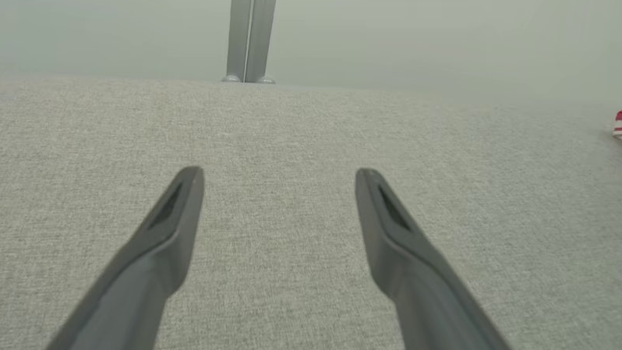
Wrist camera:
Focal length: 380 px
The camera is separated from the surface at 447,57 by 78.7 centimeters.
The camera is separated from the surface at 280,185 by 24.9 centimeters.
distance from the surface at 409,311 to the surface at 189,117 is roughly 26.3 centimeters
